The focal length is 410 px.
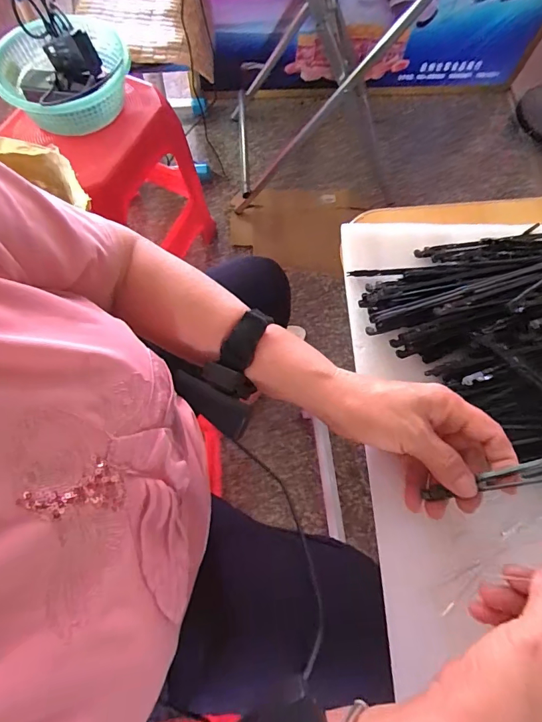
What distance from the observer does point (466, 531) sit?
335mm

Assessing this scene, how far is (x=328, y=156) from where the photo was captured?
4.343 feet

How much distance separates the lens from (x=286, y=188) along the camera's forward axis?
4.480 feet

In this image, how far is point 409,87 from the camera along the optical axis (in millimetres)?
1404

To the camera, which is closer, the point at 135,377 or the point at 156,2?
the point at 135,377

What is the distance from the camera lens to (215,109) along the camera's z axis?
136.7cm

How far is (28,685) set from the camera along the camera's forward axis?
6.83 inches

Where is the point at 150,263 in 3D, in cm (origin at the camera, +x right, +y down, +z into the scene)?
(-10.3, -8.4, 33.6)

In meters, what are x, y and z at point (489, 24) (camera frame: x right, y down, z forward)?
(0.672, -1.037, 1.211)

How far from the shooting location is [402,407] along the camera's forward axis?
0.965 ft

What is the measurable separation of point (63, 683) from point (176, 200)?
126.2cm

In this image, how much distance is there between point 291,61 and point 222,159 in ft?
1.24

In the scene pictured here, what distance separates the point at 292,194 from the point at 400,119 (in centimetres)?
51.3

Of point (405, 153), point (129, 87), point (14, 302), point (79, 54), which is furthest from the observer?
point (405, 153)

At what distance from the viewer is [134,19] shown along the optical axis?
0.92m

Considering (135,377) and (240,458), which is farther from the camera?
(240,458)

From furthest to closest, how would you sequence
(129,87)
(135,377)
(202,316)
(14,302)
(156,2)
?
(156,2) > (129,87) > (202,316) > (135,377) > (14,302)

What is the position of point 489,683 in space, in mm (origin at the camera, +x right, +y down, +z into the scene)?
(116, 171, 237)

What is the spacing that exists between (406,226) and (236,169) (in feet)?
3.47

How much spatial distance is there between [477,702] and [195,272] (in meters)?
0.33

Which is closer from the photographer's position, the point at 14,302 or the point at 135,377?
the point at 14,302

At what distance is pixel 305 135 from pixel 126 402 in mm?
959

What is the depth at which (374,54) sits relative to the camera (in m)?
0.80
